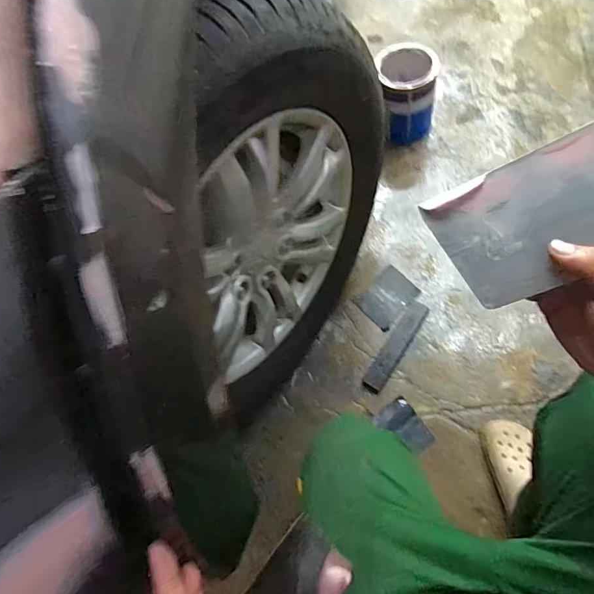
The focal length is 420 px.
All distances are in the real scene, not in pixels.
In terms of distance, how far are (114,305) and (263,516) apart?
83.7 cm

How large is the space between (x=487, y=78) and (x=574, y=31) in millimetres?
358

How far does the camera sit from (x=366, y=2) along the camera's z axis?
154.9 centimetres

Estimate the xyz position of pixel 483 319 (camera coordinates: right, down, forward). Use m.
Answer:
(0.439, 0.051, 0.966)

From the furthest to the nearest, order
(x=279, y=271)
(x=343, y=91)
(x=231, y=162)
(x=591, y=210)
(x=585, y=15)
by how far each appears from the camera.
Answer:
(x=585, y=15) → (x=279, y=271) → (x=343, y=91) → (x=231, y=162) → (x=591, y=210)

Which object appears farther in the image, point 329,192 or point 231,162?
point 329,192

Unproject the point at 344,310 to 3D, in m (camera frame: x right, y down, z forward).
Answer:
(0.120, 0.031, 1.050)

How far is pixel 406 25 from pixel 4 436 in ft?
5.42

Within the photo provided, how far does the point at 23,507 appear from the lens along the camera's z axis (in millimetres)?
216

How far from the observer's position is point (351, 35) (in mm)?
564

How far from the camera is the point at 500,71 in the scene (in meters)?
1.26

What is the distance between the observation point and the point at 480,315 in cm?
96.6

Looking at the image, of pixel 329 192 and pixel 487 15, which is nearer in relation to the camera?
pixel 329 192

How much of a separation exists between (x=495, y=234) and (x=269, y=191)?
0.37 metres

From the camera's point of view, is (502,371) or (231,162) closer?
(231,162)

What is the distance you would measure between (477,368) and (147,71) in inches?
33.95

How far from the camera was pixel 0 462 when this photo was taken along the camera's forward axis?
204 mm

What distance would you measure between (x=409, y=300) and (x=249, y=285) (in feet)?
1.49

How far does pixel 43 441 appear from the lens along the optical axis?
8.53 inches

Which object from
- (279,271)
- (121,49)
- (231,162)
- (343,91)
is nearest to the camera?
(121,49)

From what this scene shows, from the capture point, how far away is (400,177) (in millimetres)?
1170

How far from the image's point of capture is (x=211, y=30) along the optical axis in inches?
15.63

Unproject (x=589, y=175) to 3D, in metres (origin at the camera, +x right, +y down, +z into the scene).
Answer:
(0.205, -0.086, 0.278)
